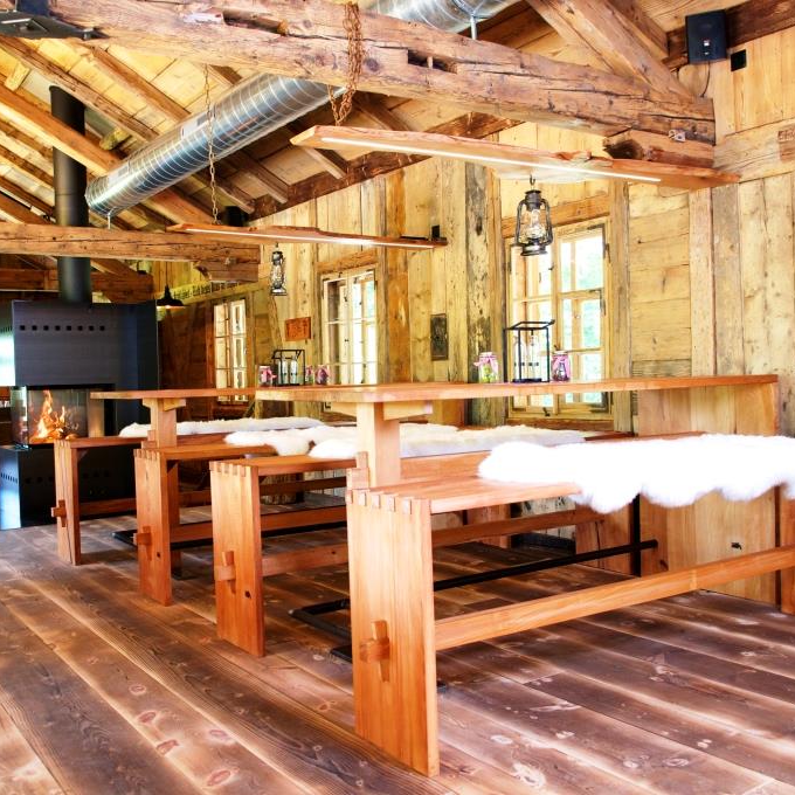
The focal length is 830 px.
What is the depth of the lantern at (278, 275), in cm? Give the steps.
Opposite edges: (276, 248), (278, 296)
Actual span ≈ 31.3 cm
Apparent span = √((278 - 276)² + (296 - 248)²) = 48 px
Distance = focal length · actual span / apparent span = 830 · 31.3 / 48 = 541.2 cm
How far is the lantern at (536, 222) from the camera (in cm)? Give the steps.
Opposite edges: (532, 179), (531, 256)
Actual span ≈ 33.5 cm
Apparent span = √((532 - 531)² + (256 - 179)²) = 77 px
Distance = focal length · actual span / apparent span = 830 · 33.5 / 77 = 361.1 cm
